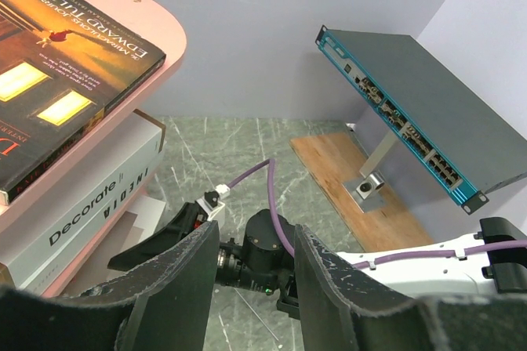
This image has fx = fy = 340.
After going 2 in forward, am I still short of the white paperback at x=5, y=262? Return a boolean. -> False
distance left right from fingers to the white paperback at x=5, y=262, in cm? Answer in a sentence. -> The sideways correction needed to align the end effector with the white paperback at x=5, y=262 is 19.0 cm to the left.
